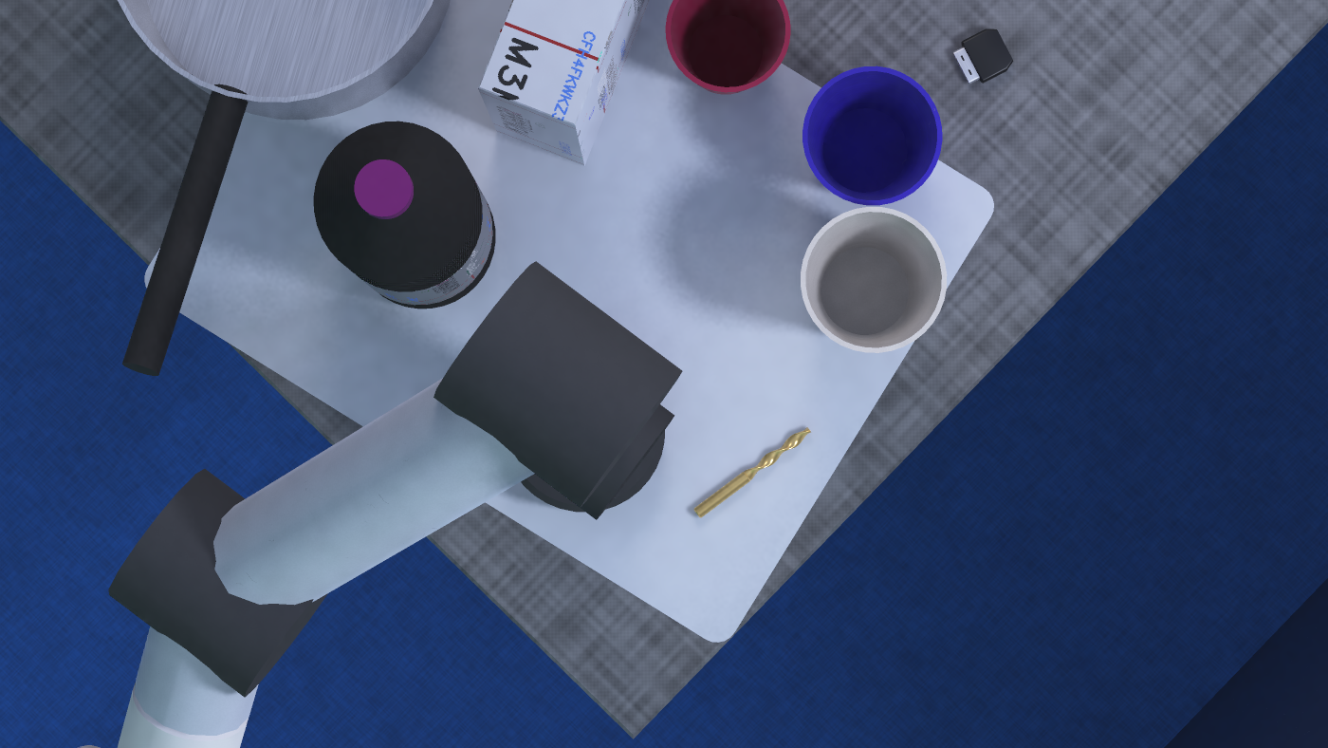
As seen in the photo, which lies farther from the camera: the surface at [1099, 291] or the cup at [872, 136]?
The surface at [1099, 291]
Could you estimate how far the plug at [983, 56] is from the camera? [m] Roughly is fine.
Around 2.2 m
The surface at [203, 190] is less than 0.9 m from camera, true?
No
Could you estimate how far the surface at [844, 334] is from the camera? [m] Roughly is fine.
Around 2.2 m
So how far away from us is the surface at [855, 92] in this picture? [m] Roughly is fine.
Around 2.2 m
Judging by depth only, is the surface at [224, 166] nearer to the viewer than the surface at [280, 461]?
Yes
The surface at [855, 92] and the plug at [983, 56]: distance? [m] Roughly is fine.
Around 0.1 m
